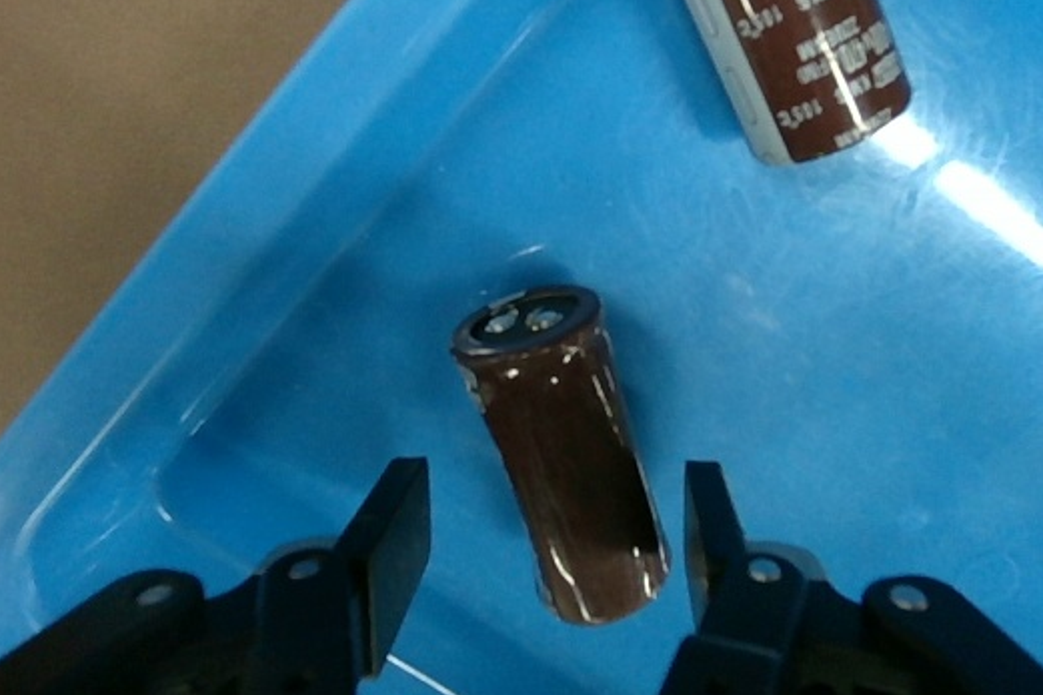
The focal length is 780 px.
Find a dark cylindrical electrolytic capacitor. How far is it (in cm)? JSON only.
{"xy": [531, 353], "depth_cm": 13.3}
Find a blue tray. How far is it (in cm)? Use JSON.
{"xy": [945, 343], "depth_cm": 17.3}
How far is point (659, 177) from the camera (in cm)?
15.6
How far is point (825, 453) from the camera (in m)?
0.179
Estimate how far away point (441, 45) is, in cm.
12.0
